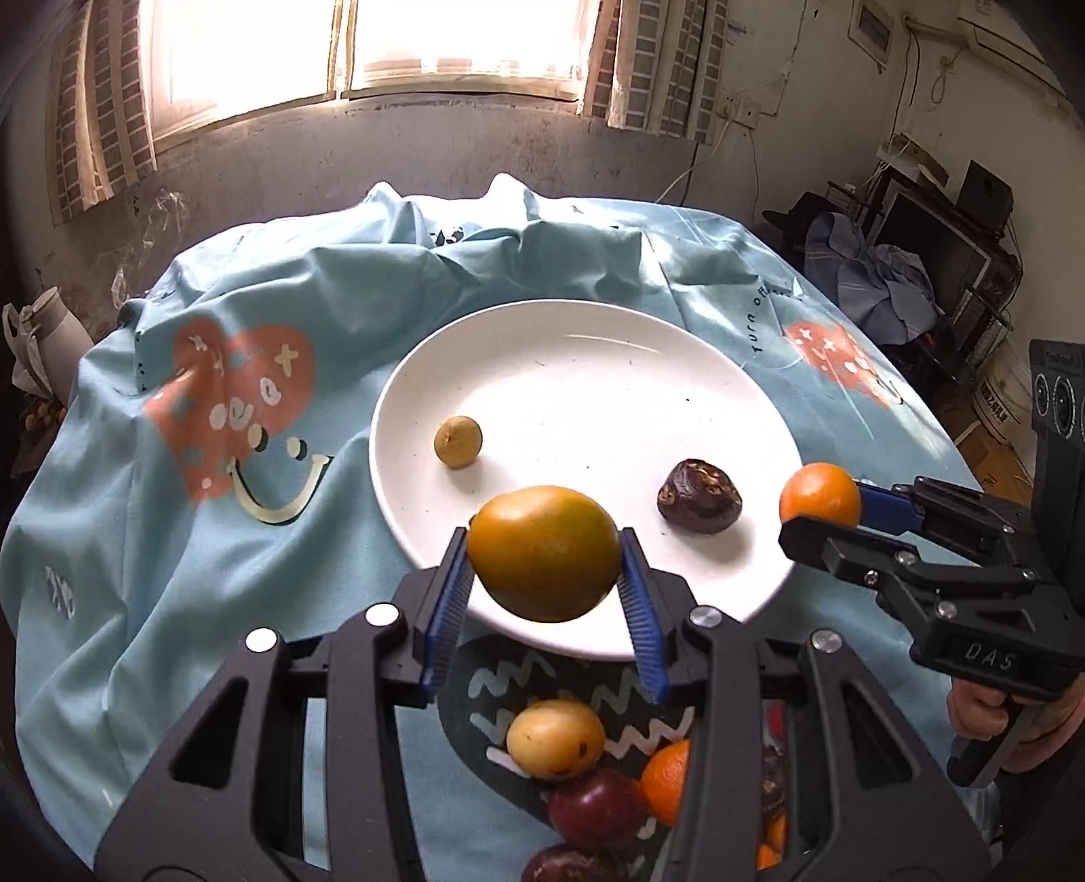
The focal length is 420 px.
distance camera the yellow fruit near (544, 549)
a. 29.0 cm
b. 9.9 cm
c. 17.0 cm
b.
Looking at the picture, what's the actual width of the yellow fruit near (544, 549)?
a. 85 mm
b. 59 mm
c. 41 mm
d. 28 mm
c.
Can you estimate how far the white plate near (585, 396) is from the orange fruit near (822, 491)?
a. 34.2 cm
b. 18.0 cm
b.
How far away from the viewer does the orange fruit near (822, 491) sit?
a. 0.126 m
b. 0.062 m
a.
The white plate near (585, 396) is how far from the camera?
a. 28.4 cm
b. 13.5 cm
a.
